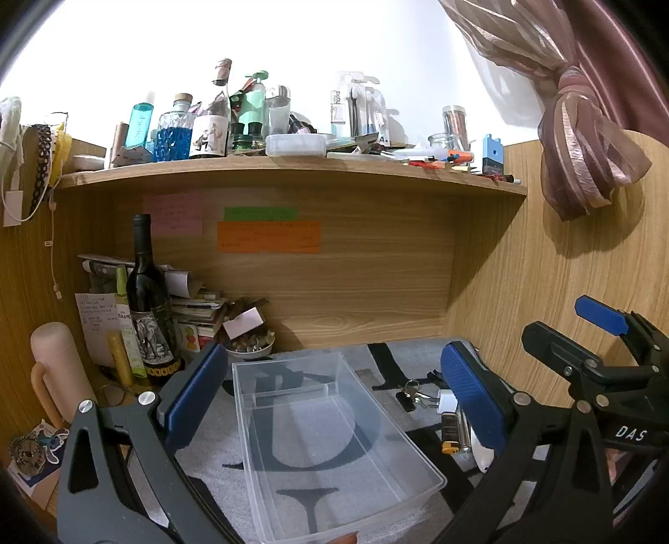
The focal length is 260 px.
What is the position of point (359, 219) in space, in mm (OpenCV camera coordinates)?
(50, -108, 511)

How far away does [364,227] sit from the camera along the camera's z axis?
51.7 cm

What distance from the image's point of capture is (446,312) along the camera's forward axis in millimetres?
602

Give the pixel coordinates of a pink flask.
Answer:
[59, 368]

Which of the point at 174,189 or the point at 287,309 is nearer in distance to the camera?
the point at 174,189

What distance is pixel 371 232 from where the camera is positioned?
1.717 feet

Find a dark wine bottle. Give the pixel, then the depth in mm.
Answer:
(148, 310), 285 mm

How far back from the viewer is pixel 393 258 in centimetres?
54.5

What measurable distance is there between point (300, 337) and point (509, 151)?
1.885 ft

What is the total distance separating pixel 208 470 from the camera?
206 mm

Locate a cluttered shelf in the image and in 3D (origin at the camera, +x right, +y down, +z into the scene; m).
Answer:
(292,168), at (-0.048, -0.117, 0.270)

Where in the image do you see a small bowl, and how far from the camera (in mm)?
(250, 348), 426 mm

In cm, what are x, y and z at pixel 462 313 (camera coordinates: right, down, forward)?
(29.4, 9.4, 53.5)

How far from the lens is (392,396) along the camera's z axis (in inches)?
14.98

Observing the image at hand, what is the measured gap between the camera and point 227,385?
1.208 ft

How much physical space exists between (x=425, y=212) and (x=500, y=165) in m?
0.202

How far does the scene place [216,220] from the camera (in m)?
0.459

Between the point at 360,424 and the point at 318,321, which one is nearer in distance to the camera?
the point at 360,424

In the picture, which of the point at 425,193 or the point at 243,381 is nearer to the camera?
the point at 243,381

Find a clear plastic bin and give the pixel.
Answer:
(329, 452)

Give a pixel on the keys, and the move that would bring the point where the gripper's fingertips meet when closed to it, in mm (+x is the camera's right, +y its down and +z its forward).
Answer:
(412,395), offset (130, 170, 249)

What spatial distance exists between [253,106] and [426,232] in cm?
43.6

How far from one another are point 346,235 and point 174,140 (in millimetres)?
363
